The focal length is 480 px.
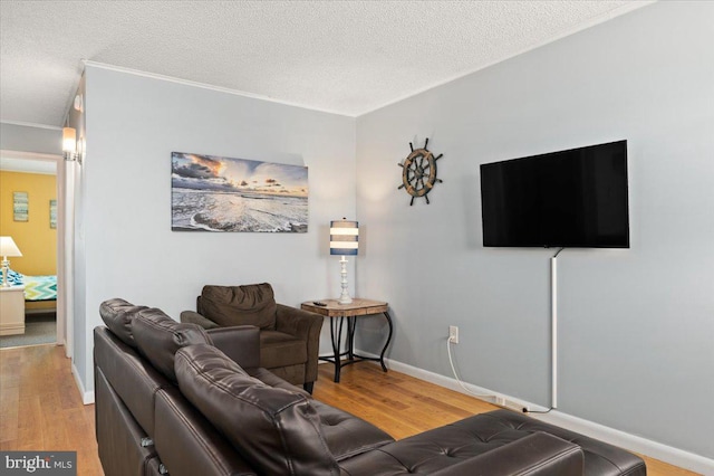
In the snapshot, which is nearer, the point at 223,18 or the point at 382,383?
the point at 223,18

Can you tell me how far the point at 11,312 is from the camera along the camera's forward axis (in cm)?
626

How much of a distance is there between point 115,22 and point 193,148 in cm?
123

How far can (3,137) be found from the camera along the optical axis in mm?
5148

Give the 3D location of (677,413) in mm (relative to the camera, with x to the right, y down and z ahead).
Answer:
(1732, 949, 2596)

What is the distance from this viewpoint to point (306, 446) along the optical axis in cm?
100

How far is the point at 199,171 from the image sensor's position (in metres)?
4.03

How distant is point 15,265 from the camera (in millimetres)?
8289

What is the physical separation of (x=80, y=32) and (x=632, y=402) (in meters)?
4.05

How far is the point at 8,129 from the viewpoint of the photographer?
5.17m

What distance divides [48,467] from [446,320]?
9.34 ft

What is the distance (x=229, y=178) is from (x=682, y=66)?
3.29 meters

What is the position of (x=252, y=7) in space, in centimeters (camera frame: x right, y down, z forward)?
(-59, -131, 274)

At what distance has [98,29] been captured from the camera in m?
3.02

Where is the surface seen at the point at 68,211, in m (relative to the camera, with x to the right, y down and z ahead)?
(-2.94, -0.27, 4.91)

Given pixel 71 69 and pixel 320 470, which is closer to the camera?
pixel 320 470

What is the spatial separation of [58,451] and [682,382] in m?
3.48

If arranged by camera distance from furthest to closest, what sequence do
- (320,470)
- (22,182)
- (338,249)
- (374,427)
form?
(22,182) > (338,249) > (374,427) > (320,470)

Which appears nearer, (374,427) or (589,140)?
(374,427)

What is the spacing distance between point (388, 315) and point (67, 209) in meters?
3.49

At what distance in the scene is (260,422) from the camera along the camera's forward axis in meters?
1.00

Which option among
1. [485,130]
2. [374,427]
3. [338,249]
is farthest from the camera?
[338,249]

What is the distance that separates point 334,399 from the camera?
3682 millimetres
